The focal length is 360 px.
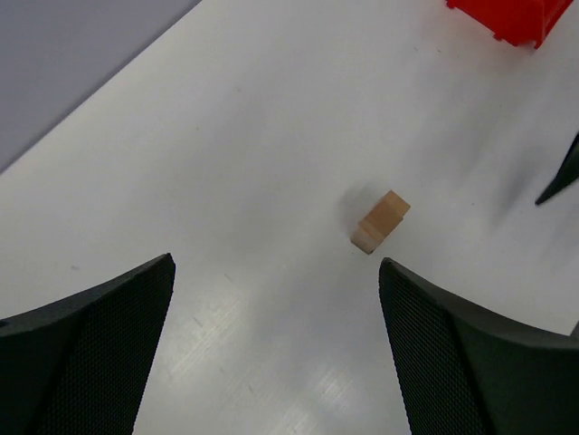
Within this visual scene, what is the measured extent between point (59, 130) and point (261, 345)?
399 mm

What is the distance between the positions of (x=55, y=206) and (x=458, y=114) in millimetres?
572

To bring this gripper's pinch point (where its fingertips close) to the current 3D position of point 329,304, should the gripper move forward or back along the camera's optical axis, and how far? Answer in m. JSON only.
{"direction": "forward", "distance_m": 0.296}

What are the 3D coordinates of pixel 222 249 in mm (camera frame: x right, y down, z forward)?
(-85, 38, 455)

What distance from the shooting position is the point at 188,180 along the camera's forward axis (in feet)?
1.555

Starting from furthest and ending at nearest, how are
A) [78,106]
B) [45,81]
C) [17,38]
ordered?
1. [78,106]
2. [45,81]
3. [17,38]

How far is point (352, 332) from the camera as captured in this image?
0.439 metres

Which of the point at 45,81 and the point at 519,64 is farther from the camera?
the point at 519,64

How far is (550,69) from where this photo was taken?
538 mm

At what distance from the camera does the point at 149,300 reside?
0.125 m

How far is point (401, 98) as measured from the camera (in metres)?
0.516

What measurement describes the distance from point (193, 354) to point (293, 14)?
0.507 meters

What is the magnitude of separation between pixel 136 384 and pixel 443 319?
97 millimetres

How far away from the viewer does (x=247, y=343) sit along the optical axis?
0.431 metres

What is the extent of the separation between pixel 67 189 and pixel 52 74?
14.3 cm

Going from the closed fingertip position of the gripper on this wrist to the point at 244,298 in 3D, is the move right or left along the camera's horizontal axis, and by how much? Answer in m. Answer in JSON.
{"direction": "left", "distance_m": 0.048}

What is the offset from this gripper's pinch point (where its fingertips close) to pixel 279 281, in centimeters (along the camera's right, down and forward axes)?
(-0.6, 6.0, 30.0)

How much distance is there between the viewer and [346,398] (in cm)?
42.2

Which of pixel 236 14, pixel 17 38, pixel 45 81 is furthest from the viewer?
pixel 236 14

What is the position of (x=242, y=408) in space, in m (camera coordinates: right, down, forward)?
(-0.054, 0.222, 0.414)

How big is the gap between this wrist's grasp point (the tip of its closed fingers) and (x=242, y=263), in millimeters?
310

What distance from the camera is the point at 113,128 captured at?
1.593ft

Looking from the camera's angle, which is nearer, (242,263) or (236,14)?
(242,263)

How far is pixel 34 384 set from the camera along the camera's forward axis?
0.070 metres

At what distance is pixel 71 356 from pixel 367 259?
0.410 meters

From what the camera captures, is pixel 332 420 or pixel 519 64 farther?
pixel 519 64

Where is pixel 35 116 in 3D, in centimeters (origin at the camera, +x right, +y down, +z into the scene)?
(-32.6, -13.3, 45.2)
